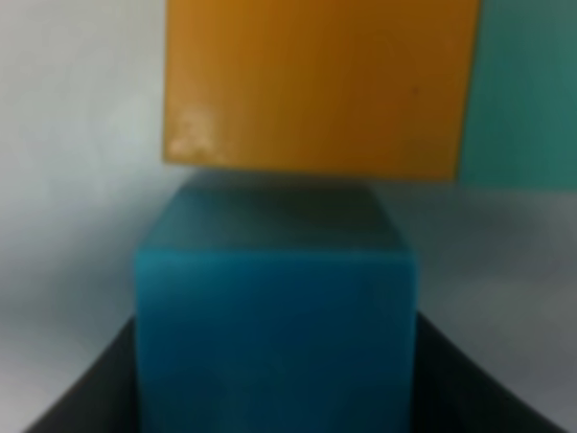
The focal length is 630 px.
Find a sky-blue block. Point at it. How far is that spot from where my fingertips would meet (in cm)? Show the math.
Where the fingertips would meet: pixel (257, 341), depth ≈ 12.0 cm
Sky-blue block: pixel (276, 294), depth ≈ 9.4 cm
Ahead = object depth − fingertip depth = 9.4 − 12.0 = -2.6 cm
Right of the fingertips ≈ 0.2 cm
Down from the fingertips ≈ -1.3 cm
Distance = √(ahead² + right² + down²) = √((-2.6)² + 0.2² + (-1.3)²) = 2.9 cm
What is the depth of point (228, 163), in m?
0.09
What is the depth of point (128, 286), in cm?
13.3
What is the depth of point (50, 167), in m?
0.13
